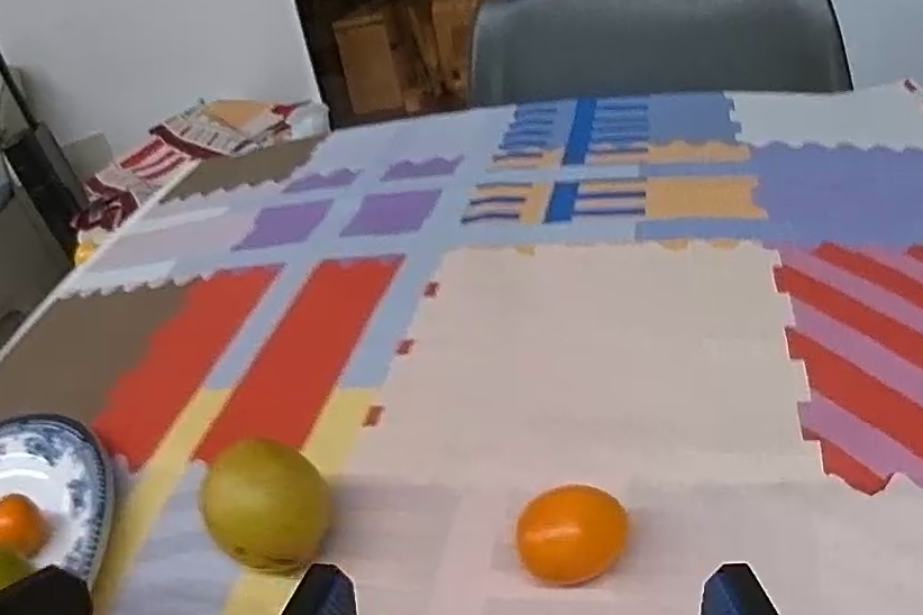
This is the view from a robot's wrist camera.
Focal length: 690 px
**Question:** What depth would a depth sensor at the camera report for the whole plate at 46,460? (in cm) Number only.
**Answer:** 30.3

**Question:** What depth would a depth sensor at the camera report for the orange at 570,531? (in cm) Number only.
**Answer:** 21.2

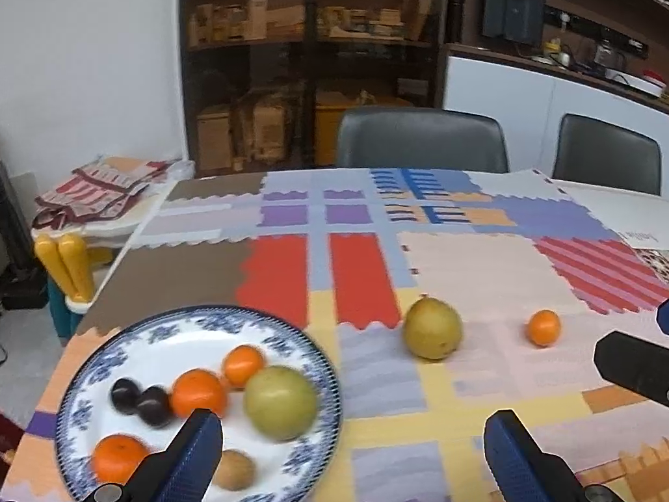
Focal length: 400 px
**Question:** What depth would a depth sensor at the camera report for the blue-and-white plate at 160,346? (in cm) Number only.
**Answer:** 31.0

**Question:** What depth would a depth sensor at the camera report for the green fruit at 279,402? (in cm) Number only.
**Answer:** 23.3

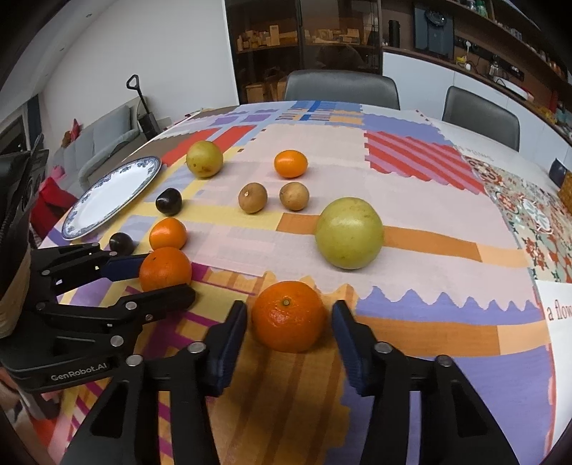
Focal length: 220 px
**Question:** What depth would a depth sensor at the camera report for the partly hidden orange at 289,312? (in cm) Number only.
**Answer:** 10.1

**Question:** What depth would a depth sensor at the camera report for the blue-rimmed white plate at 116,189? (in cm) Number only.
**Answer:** 28.3

